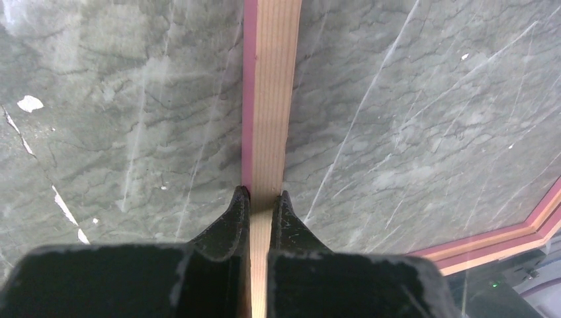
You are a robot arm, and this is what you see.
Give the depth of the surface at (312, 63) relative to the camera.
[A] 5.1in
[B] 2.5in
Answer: [A]
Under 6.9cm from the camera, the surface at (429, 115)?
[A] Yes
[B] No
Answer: [B]
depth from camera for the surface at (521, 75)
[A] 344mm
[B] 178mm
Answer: [B]
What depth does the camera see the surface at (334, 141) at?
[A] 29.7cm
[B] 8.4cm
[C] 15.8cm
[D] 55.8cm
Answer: [C]
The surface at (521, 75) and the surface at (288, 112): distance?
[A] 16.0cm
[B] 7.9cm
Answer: [A]
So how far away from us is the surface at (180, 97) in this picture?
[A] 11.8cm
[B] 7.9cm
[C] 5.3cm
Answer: [A]
